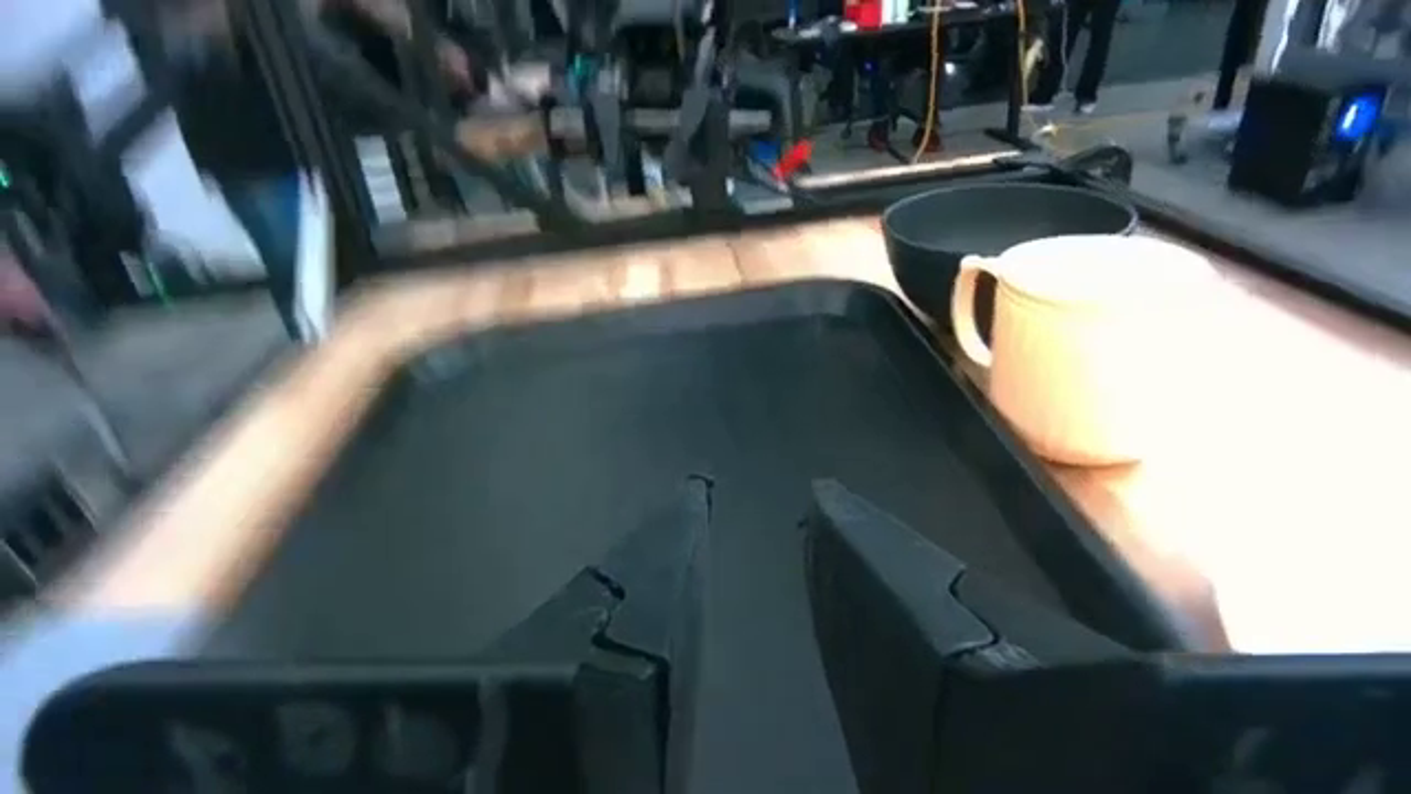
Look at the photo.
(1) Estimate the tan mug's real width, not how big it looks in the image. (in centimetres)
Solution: 11.7
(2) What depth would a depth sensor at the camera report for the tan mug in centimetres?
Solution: 30.7
